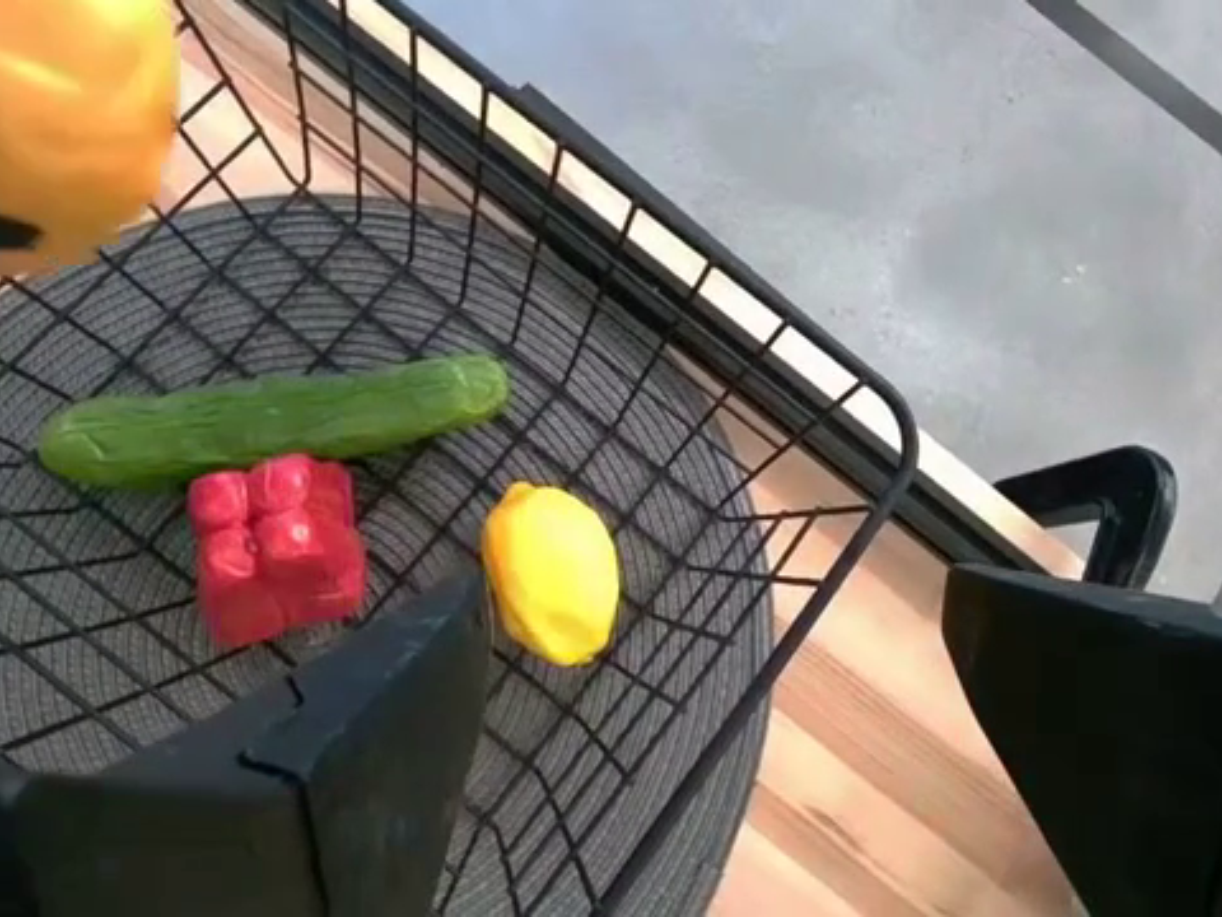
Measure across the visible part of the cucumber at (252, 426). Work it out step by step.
Physical size ≈ 16.7 cm
Opposite edges: (39, 453), (508, 395)
Apparent size = √((508 − 39)² + (453 − 395)²) = 473 px
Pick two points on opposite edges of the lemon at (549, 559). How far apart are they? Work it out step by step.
Physical size ≈ 6.4 cm
Opposite edges: (549, 487), (549, 661)
Apparent size = 661 − 487 = 174 px
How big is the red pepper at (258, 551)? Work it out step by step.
Physical size ≈ 5.2 cm
Opposite edges: (199, 563), (356, 533)
Apparent size = √((356 − 199)² + (563 − 533)²) = 160 px
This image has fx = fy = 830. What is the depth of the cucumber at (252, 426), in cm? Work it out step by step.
Depth = focal length × physical size ÷ apparent size = 830 × 16.7 ÷ 473 = 29.3 cm
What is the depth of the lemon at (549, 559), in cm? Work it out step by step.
Depth = focal length × physical size ÷ apparent size = 830 × 6.4 ÷ 174 = 30.5 cm
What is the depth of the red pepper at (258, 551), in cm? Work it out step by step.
Depth = focal length × physical size ÷ apparent size = 830 × 5.2 ÷ 160 = 27.0 cm
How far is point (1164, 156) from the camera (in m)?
1.501
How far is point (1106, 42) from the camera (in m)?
1.535
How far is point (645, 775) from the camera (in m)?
0.338
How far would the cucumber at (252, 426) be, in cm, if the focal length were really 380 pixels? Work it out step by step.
Depth = focal length × physical size ÷ apparent size = 380 × 16.7 ÷ 473 = 13.4 cm
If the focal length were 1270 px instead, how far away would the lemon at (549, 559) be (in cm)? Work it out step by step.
Depth = focal length × physical size ÷ apparent size = 1270 × 6.4 ÷ 174 = 46.7 cm
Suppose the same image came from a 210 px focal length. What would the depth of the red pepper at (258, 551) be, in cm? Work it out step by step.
Depth = focal length × physical size ÷ apparent size = 210 × 5.2 ÷ 160 = 6.8 cm
